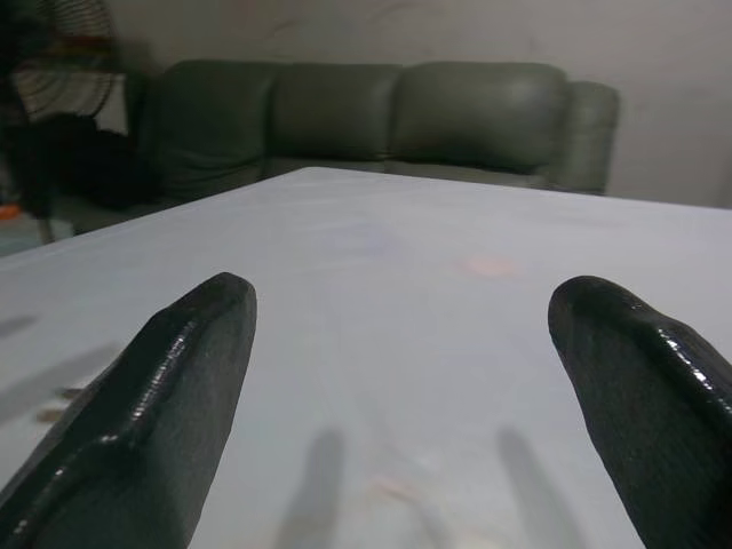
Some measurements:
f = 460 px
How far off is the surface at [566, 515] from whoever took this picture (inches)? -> 6.7 in
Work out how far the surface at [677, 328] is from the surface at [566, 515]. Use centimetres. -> 12.9 cm
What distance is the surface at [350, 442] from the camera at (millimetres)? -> 204 mm
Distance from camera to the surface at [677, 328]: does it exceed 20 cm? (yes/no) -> no
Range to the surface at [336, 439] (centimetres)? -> 20.4 cm
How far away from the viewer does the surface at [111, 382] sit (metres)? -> 0.061 m
